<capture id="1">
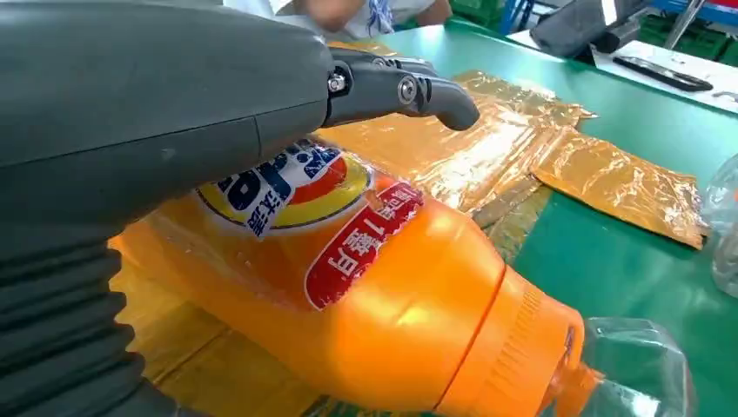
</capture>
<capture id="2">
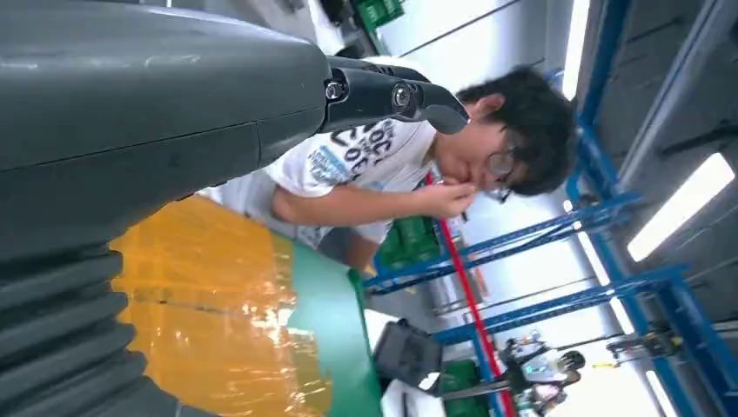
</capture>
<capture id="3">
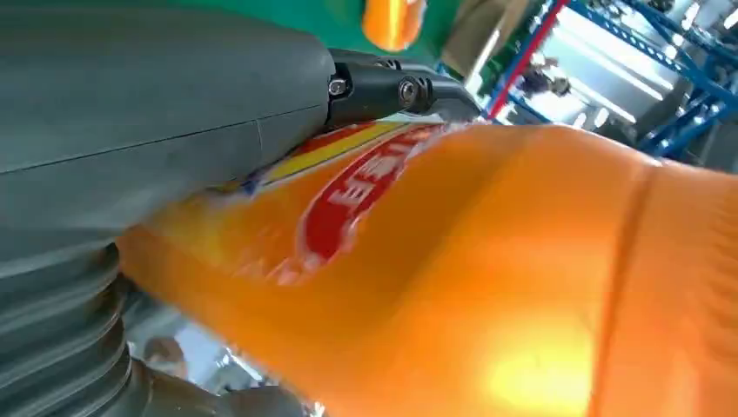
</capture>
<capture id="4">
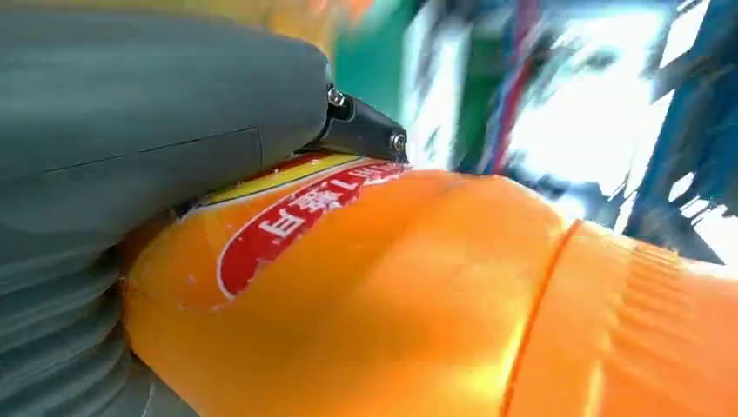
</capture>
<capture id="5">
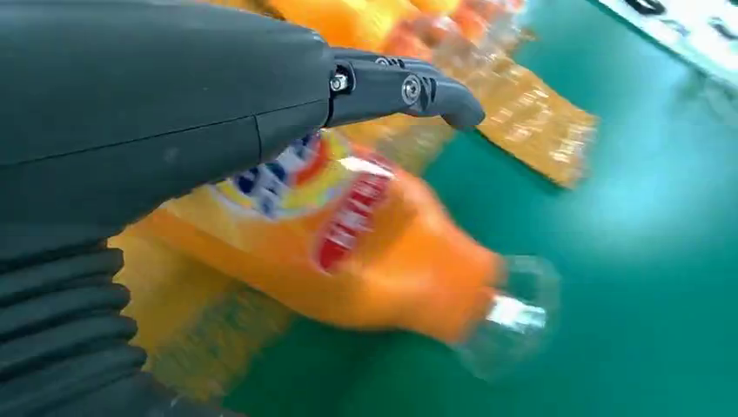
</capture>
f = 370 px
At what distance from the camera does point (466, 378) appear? 19.8 cm from the camera.
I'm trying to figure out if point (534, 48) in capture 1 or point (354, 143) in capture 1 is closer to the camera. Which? That's point (354, 143) in capture 1.
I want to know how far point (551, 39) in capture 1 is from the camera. Around 58.0 cm.
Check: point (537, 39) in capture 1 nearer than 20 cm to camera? nope
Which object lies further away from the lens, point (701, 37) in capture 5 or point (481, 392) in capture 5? Point (701, 37) in capture 5 is deeper.
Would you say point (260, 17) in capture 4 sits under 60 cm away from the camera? yep
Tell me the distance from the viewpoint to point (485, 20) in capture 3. Somewhere near 93.1 cm.
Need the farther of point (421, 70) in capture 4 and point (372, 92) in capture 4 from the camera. It's point (421, 70) in capture 4.
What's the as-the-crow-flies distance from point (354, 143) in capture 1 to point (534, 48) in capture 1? Estimated: 45.9 cm.
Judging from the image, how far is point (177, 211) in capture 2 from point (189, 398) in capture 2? I'd say 18.0 cm.
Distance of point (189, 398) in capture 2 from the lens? 32.0 cm from the camera.
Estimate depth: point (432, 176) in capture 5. Maybe 25.3 cm.
